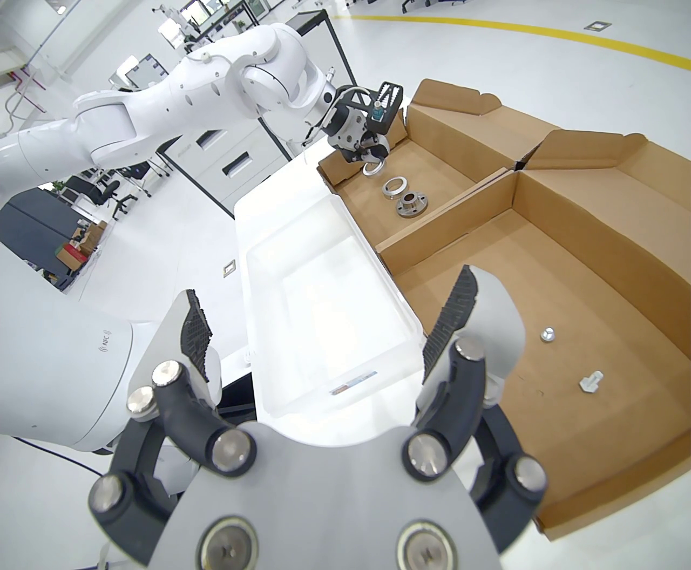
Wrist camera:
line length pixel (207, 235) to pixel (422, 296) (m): 2.48
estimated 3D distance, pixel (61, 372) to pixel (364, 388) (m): 0.41
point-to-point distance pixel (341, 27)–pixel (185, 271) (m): 4.47
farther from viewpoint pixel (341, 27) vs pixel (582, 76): pixel (341, 27)
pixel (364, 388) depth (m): 0.32
